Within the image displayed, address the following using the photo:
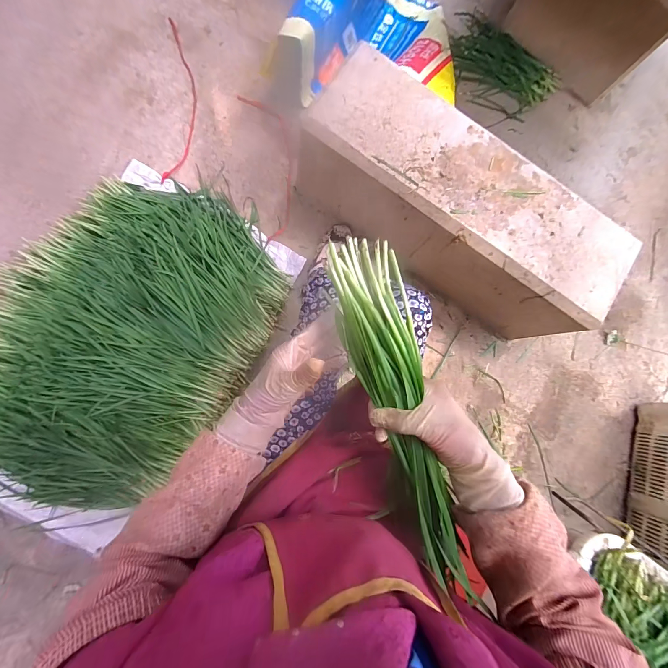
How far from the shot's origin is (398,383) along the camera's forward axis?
0.322 metres

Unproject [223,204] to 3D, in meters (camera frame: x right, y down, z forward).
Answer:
(-0.314, -0.366, 0.901)

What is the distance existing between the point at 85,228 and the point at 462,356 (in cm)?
105.2

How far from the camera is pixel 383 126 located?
2.210 feet

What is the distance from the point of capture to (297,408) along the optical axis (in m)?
0.438

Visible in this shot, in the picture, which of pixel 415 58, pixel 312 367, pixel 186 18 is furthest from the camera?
pixel 186 18

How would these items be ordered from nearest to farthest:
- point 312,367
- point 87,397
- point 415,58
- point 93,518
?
1. point 312,367
2. point 87,397
3. point 93,518
4. point 415,58

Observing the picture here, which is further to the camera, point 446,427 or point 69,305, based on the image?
point 69,305

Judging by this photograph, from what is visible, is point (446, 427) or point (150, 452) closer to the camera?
point (446, 427)

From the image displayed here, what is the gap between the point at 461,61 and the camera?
3.326 feet

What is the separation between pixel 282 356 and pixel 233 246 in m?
0.565

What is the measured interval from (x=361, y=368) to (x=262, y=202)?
0.773 metres

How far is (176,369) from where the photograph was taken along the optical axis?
0.679 m

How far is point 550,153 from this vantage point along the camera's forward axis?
1.077 m

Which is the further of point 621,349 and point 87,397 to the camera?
point 621,349

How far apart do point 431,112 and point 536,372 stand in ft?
2.590

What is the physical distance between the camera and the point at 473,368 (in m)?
0.957

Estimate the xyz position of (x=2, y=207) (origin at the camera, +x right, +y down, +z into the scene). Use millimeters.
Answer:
(-904, -346, 866)

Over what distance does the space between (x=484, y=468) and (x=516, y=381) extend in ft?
2.564

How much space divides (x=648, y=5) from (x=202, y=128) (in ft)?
3.932

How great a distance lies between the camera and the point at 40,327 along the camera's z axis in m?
0.684

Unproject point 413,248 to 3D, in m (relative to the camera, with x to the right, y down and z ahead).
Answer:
(0.212, -0.227, 0.842)

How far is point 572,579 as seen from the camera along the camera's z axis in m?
0.313
